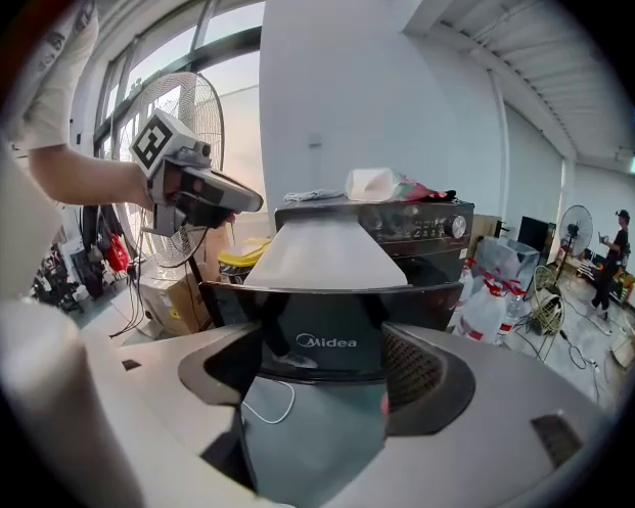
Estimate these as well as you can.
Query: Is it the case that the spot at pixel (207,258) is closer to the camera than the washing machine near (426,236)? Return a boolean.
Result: false
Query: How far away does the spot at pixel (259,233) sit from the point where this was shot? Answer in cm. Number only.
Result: 133.6
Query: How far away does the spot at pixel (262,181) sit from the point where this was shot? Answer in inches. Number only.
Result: 52.6
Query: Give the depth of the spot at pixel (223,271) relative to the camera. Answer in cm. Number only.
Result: 85.4
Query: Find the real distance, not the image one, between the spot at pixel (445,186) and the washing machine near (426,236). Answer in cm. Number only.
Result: 112.2
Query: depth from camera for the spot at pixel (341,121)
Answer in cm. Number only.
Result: 85.3
